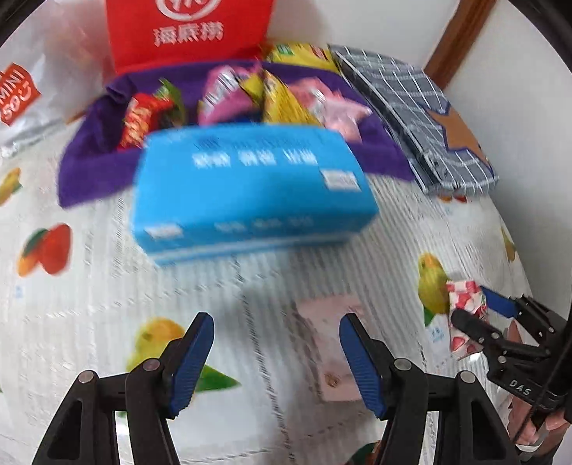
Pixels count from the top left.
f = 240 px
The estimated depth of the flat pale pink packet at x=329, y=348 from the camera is 13 cm.
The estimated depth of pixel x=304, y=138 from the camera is 16 cm.
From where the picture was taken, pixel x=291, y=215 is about 14 cm away.
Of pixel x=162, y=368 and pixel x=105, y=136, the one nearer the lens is pixel x=162, y=368.
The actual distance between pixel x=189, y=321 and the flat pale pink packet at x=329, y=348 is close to 9 cm.
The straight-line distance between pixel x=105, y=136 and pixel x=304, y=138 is 20 cm.
